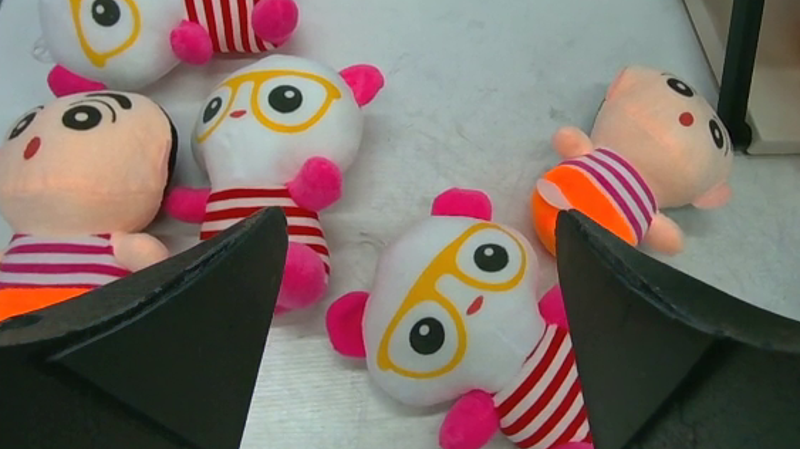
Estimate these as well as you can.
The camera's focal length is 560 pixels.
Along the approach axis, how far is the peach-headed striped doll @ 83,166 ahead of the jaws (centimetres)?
11.3 centimetres
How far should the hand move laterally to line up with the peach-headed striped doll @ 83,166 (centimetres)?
20.4 centimetres left
